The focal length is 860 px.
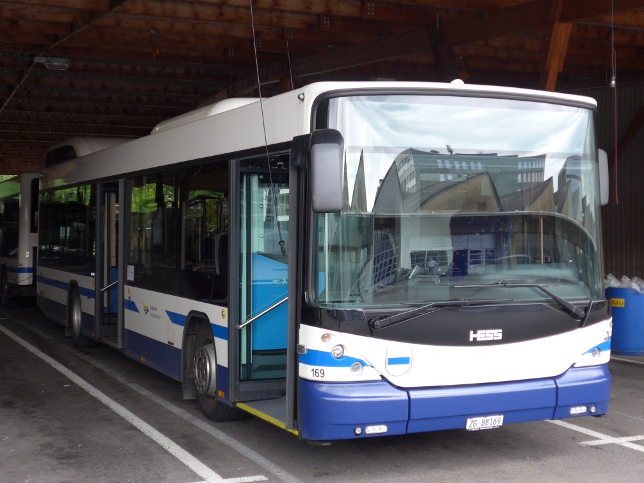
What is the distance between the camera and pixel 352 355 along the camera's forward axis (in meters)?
5.73

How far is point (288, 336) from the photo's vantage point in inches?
241

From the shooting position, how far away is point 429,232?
19.4 feet

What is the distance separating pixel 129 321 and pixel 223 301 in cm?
312

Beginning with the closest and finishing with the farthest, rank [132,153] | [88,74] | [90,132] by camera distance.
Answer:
[132,153] → [88,74] → [90,132]

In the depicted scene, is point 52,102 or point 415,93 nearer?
point 415,93

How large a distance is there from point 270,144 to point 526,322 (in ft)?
7.65

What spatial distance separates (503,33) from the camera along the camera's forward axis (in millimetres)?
13278

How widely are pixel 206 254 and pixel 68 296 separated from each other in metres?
6.24

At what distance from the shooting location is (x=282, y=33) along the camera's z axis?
1626cm

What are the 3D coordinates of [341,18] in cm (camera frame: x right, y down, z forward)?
(36, -402, 1546)

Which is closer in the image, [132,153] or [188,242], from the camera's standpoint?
[188,242]

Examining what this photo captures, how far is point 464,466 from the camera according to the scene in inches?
256

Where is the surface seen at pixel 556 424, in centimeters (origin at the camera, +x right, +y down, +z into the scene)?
(215, 168, 788)

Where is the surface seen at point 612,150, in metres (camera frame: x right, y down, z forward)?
(6.95, -2.18, 20.54)

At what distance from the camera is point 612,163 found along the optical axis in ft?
67.7

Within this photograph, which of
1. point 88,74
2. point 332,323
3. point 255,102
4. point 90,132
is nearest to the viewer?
point 332,323

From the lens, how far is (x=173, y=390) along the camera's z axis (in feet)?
31.2

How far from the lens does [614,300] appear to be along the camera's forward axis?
1266 centimetres

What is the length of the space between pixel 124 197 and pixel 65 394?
2.49 metres

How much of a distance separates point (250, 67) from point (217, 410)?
1258 centimetres

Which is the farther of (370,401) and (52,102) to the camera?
(52,102)

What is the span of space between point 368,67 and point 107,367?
10378 mm
